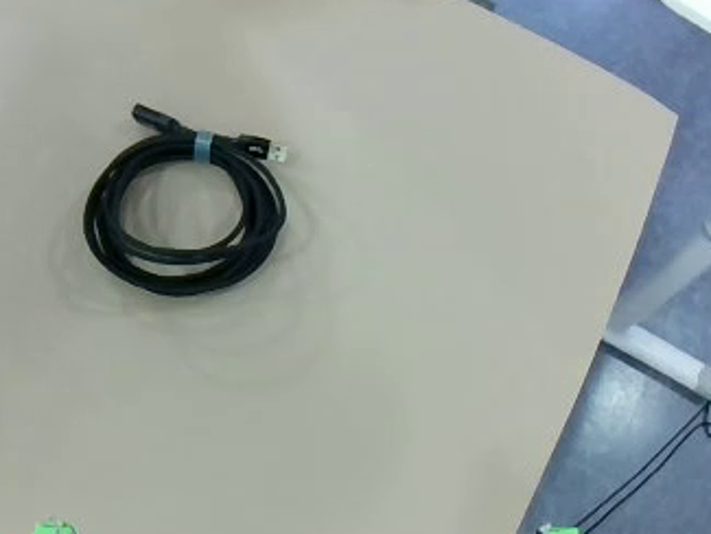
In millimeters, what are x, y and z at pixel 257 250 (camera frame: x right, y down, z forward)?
(-62, -11, 497)

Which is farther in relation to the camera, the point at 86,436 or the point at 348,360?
the point at 348,360

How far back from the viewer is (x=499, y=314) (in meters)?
0.518

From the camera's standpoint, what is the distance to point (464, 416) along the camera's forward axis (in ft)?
1.606

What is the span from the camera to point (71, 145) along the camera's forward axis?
53.2 centimetres

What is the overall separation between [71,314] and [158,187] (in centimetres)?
10.6

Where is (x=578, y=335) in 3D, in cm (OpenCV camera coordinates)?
(15.0, 4.4, 51.8)

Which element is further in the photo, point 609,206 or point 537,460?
point 609,206

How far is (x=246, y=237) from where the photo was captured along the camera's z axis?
50.2 cm

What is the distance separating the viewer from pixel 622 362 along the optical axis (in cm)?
147.8

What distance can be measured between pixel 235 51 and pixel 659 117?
33.4 cm

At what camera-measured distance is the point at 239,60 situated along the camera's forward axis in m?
0.573

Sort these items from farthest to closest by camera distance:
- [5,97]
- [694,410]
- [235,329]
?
[694,410], [5,97], [235,329]

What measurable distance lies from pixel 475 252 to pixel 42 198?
0.298 m

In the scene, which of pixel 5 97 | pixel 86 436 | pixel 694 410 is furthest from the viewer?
pixel 694 410

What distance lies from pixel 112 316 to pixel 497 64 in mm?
342

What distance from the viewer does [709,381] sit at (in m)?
1.463

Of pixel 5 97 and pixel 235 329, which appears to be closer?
pixel 235 329

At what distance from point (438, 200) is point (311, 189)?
87 millimetres

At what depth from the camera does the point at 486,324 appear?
515 mm

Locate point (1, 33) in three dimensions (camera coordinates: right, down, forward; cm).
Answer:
(-27.4, -18.9, 56.4)

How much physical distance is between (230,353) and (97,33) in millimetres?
276

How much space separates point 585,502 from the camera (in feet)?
4.490
